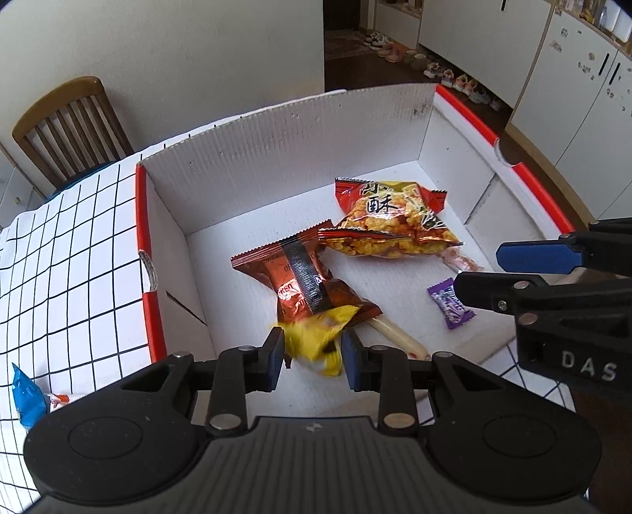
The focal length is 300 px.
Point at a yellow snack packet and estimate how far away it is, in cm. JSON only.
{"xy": [310, 336], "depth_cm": 18.6}
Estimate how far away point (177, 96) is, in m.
0.858
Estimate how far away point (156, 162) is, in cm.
19.6
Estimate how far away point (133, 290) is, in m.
0.259
